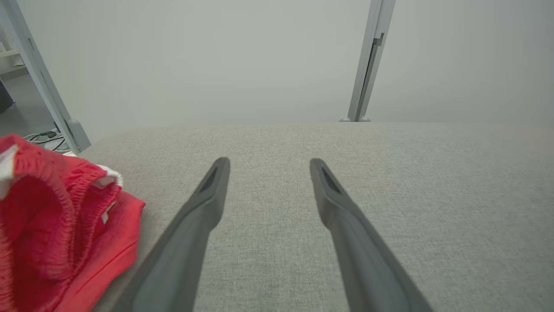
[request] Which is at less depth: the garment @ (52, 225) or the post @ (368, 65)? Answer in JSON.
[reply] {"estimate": "garment"}
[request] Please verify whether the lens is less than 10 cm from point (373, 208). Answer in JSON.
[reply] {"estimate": false}
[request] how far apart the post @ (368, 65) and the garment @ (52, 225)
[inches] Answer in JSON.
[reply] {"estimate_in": 29.0}
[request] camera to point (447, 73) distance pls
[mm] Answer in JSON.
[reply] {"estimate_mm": 641}
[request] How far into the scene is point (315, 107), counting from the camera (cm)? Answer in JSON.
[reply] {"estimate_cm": 69.4}
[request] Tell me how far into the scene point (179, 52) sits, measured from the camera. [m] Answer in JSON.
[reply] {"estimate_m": 0.596}
